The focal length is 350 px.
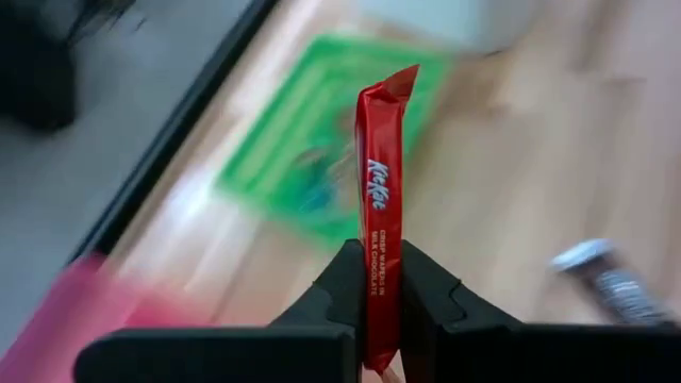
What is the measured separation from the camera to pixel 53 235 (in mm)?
1579

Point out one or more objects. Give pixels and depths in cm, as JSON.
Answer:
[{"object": "sharp red bar", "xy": [380, 213], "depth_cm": 8.5}]

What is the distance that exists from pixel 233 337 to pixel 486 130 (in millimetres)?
270

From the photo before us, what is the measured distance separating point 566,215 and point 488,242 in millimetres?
53

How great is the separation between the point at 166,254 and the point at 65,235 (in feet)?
5.530

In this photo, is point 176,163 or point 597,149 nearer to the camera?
point 597,149

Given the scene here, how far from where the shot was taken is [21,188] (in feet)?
5.828

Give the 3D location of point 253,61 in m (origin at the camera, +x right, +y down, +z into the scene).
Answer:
(-0.098, -0.145, 0.373)

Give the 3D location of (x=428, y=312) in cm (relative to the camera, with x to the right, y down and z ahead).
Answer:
(1.7, 2.3, 6.8)

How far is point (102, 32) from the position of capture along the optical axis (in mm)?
2215

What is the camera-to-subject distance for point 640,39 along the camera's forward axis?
0.861 feet

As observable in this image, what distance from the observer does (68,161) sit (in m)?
1.770

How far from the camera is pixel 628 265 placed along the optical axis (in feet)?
0.673

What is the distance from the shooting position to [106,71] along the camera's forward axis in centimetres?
201.9

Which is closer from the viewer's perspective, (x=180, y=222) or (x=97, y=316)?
(x=97, y=316)

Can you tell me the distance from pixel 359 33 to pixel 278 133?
5.97 inches

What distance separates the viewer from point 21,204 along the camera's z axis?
1.725 meters

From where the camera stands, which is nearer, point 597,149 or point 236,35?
point 597,149
